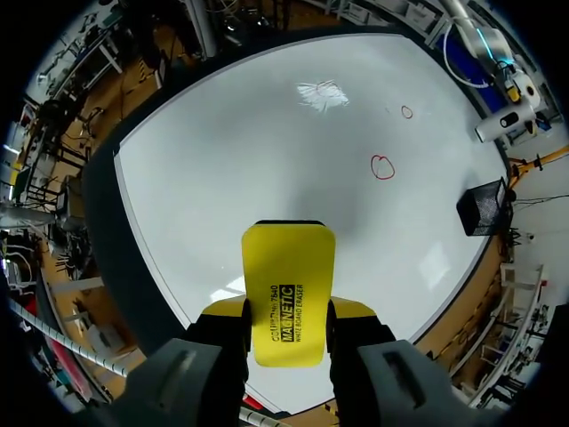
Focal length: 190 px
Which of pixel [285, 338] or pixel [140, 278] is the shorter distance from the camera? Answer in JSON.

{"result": "pixel [285, 338]"}

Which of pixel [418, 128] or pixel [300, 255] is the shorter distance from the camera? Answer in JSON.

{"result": "pixel [300, 255]"}

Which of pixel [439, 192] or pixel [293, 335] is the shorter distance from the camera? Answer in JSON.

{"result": "pixel [293, 335]"}

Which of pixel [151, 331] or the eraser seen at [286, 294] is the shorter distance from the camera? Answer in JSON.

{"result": "eraser seen at [286, 294]"}

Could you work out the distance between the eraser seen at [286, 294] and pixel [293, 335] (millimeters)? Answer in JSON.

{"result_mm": 32}

